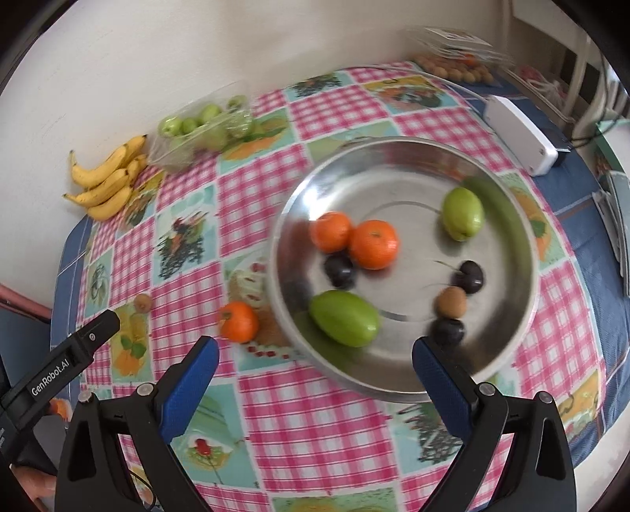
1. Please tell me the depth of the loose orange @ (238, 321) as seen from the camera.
About 7 inches.
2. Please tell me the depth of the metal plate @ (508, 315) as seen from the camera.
About 6 inches.
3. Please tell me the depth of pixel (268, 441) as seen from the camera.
About 7 inches.
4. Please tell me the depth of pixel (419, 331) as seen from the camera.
About 7 inches.
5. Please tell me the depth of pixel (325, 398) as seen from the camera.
About 7 inches.
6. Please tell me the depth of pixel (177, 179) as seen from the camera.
About 13 inches.
